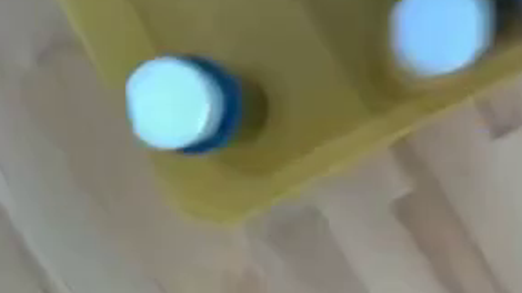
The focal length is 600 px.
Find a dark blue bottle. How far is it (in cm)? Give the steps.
Location: (180, 102)
Edge pixels: (185, 57), (185, 153)
Apparent size = 153 - 57 = 96 px
Physical size ≈ 2.9 cm
Distance from the camera = focal length * physical size / apparent size = 600 * 2.9 / 96 = 18.1 cm
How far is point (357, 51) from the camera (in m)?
0.271
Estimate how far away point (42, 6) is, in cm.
27.4
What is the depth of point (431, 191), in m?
0.283
